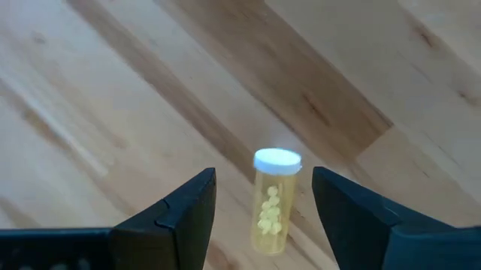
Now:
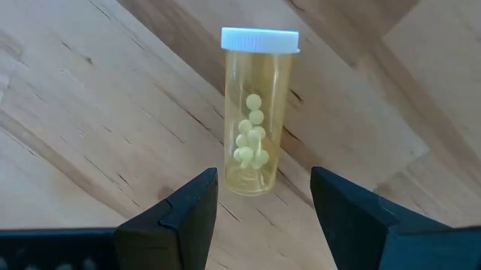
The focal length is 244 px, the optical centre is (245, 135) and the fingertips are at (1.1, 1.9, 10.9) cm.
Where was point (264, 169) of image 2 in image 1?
[278, 235]
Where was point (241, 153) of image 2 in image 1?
[263, 223]
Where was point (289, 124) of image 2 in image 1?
[297, 206]
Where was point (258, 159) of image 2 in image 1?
[275, 228]
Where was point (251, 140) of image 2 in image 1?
[270, 215]
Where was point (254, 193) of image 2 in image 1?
[273, 254]
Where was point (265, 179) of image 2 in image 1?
[280, 242]
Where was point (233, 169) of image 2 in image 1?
[257, 234]
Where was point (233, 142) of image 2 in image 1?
[260, 218]
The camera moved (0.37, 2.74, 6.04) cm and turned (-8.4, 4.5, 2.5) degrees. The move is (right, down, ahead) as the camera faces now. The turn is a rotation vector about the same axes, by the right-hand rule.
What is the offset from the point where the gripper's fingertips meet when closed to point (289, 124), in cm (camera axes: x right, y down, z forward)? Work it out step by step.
Match in image 1: (297, 206)
Lens distortion: small
Corrected for the turn = (297, 206) rotated by (8.4, -4.5, -2.5) degrees = (278, 166)
Shift in y = 166 - 124 = 42 px
Pixels from centre = 166 - 135 = 31 px
Depth = (focal length × move down - pixels from centre × move ahead) / shift = (244 × 2.74 - 31 × 6.04) / 42 = (668.56 - 187.24) / 42 = 481.32 / 42 = 11.5 cm
Right of the camera = (x - centre x) × depth / focal length = (289 - 245) × 11.5 / 244 = 2.1 cm
Down from the camera = (y - centre y) × depth / focal length = (124 - 135) × 11.5 / 244 = -0.5 cm
Offset = (right, down, depth) - fingertips = (2.1, -0.5, 11.5) - (1.1, 1.9, 10.9) = (1.0, -2.4, 0.6) cm
If I closed now, would that point be between the fingertips? no
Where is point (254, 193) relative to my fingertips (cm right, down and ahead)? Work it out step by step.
Match in image 1: (273, 254)
Lens distortion: small, but there's too little parallax to triangulate reliably
Estimated depth ≈ 11.5 cm
Right of the camera = (x - centre x) × depth / focal length = (254 - 245) × 11.5 / 244 = 0.4 cm
Down from the camera = (y - centre y) × depth / focal length = (193 - 135) × 11.5 / 244 = 2.7 cm
Offset = (right, down, depth) - fingertips = (0.4, 2.7, 11.5) - (1.1, 1.9, 10.9) = (-0.7, 0.8, 0.6) cm
If I closed now, would that point be between the fingertips? maybe
